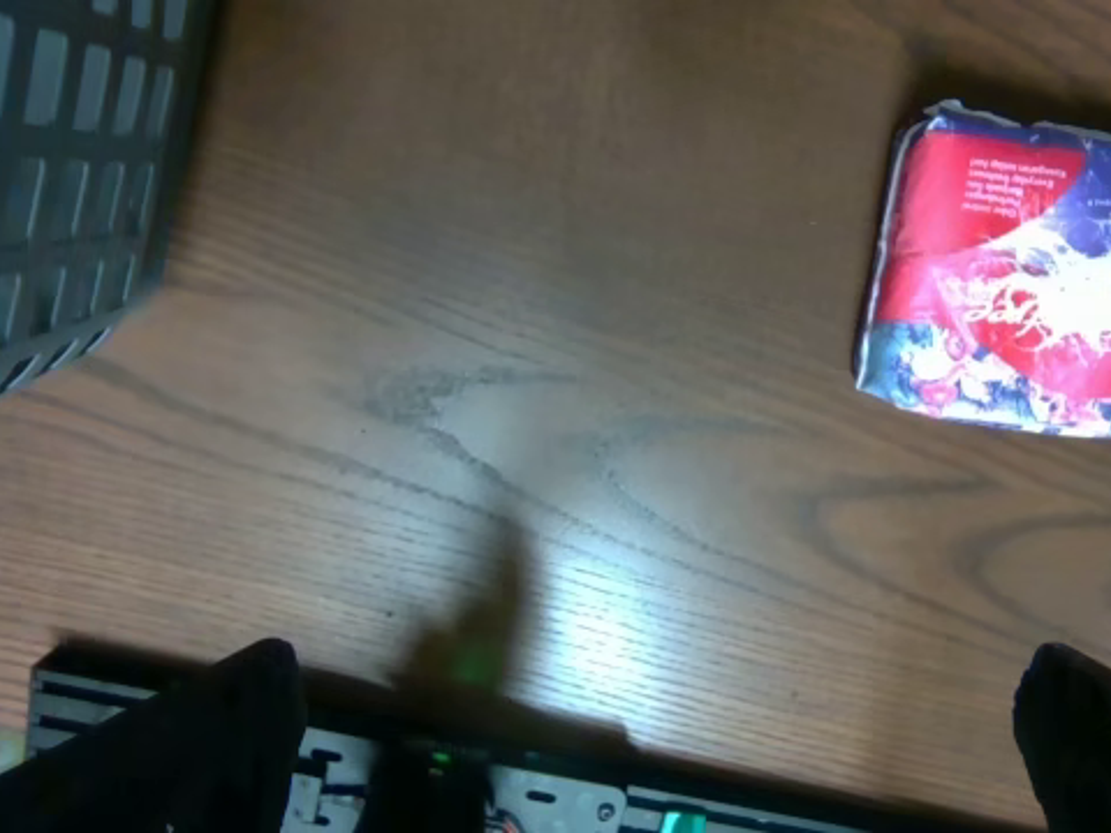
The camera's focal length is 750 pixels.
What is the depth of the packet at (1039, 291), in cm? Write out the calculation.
Actual size ≈ 12.4 cm
Edge pixels: (1014, 427), (1071, 127)
Size in pixels = √((1071 - 1014)² + (427 - 127)²) = 305 px
Depth = focal length · actual size / size in pixels = 750 · 12.4 / 305 = 30.5 cm
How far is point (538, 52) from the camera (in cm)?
32.4
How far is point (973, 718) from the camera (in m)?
0.43
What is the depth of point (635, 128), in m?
0.34
